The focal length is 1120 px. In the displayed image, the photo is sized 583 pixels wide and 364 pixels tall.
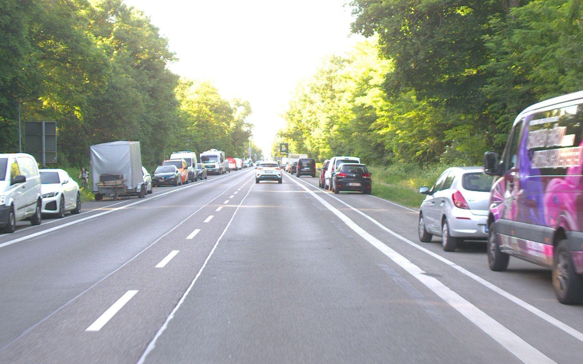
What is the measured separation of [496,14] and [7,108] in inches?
949

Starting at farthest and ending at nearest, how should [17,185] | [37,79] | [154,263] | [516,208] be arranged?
[37,79]
[17,185]
[154,263]
[516,208]

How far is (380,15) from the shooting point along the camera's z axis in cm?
4815

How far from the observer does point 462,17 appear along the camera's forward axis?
45151mm

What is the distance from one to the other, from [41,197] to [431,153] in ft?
180

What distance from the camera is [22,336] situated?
9.72 m

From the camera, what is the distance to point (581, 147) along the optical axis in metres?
12.1

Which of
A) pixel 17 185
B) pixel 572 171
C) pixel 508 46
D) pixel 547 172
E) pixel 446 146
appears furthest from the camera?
pixel 446 146

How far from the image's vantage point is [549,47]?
34.7 m

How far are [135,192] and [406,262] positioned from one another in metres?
32.6

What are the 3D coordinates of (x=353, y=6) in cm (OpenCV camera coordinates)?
(275, -775, 4949)

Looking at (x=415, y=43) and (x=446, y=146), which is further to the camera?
(x=446, y=146)

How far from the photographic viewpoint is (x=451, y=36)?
44618 mm

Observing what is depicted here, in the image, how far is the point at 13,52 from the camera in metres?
47.1

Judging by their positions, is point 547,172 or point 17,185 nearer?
point 547,172

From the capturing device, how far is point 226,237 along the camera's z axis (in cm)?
2220

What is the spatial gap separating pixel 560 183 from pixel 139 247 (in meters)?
9.17

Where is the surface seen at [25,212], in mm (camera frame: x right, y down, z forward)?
(-6244, 710, 26199)

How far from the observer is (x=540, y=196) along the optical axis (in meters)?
13.5

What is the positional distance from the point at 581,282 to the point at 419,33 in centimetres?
3542

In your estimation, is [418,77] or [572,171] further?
[418,77]

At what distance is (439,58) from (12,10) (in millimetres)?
19119

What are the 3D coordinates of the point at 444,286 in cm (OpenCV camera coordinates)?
(190, 128, 1388)
